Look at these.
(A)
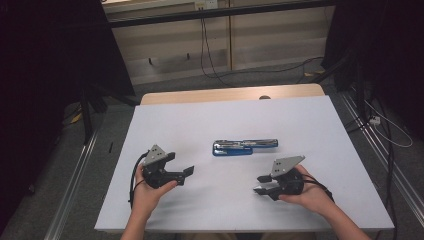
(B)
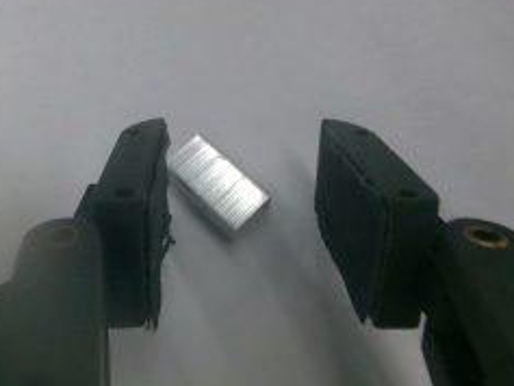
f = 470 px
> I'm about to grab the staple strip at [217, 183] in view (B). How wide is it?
0.5 inches
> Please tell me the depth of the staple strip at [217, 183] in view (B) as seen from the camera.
4.5 inches
